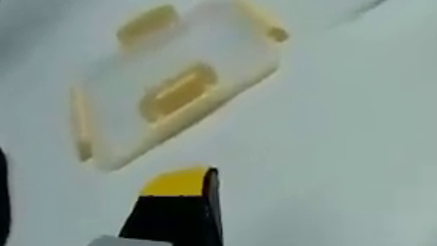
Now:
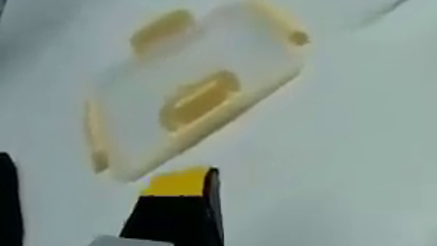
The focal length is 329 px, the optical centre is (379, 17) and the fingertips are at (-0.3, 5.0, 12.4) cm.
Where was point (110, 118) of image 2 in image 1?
[97, 109]
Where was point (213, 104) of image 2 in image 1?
[193, 96]
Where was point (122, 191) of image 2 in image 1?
[106, 179]
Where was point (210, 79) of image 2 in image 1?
[189, 72]
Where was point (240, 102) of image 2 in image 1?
[218, 95]
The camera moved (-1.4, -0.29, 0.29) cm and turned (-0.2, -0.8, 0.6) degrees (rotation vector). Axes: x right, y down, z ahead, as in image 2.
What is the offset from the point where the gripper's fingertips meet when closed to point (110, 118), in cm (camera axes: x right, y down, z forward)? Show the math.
In image 1: (97, 109)
Lens distortion: too large to triangulate
Depth by eye ≈ 19.0 cm
Right of the camera ≈ -21.9 cm
Down from the camera ≈ 8.2 cm
From the fingertips = (right, down, depth) - fingertips = (-21.9, 8.2, 19.0) - (-0.3, 5.0, 12.4) = (-21.6, 3.2, 6.6) cm
If I closed now, would that point be between the fingertips? no
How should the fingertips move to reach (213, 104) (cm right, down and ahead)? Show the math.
In image 1: (193, 96)
Lens distortion: too large to triangulate
Depth by eye ≈ 18.9 cm
Right of the camera ≈ -10.8 cm
Down from the camera ≈ 5.6 cm
From the fingertips = (right, down, depth) - fingertips = (-10.8, 5.6, 18.9) - (-0.3, 5.0, 12.4) = (-10.5, 0.6, 6.5) cm
If I closed now, would that point be between the fingertips? no
